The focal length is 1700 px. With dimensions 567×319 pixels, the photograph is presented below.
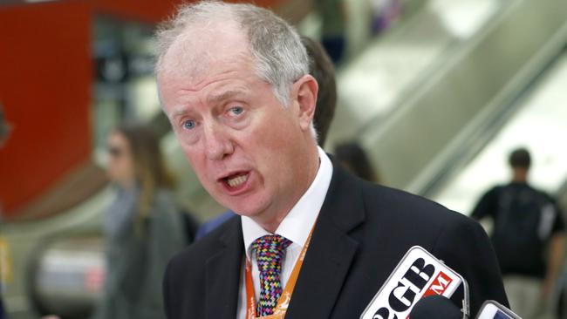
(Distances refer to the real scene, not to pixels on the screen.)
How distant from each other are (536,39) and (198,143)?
17104mm

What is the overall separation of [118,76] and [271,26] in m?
19.1

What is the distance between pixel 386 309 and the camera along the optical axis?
2724 millimetres

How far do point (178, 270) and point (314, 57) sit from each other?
0.88m

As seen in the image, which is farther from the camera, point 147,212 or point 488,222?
point 488,222

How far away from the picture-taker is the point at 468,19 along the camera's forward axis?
22.3 m

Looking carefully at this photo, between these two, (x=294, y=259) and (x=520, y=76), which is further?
(x=520, y=76)

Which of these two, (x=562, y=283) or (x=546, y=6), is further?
(x=546, y=6)

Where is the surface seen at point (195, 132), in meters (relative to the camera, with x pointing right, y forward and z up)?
(-0.17, 3.33, 0.05)

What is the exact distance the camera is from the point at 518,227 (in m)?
12.5

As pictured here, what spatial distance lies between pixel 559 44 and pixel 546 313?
6.61 meters

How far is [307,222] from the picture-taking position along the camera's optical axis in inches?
137

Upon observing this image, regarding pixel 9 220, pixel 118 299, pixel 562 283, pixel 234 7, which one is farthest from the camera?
pixel 9 220

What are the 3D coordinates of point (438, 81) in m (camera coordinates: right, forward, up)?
(1.80, 19.82, 0.91)

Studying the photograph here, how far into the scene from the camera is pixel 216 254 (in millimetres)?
3763

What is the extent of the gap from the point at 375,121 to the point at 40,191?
12.9 ft

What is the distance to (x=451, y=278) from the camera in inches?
106

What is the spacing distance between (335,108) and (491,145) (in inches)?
532

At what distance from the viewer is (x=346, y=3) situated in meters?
24.6

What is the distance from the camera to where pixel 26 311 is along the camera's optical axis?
16568mm

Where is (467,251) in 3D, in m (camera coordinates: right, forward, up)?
(0.34, 3.19, -0.17)

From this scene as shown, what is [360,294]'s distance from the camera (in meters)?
3.22

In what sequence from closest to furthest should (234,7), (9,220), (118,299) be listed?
(234,7), (118,299), (9,220)
